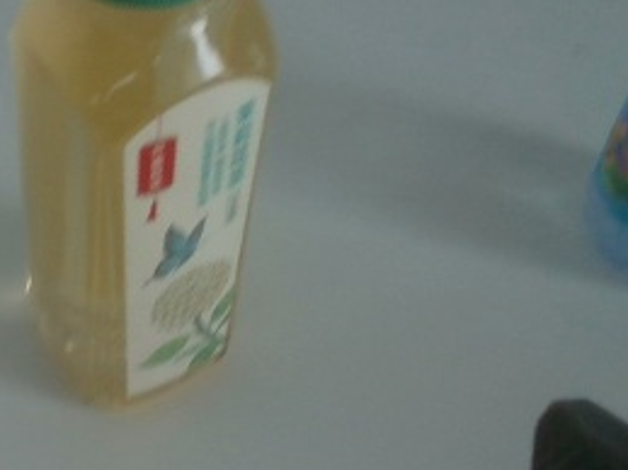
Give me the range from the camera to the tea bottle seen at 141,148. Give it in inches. 10.4in
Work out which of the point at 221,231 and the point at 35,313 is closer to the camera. the point at 221,231
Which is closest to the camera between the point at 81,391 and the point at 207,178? the point at 207,178
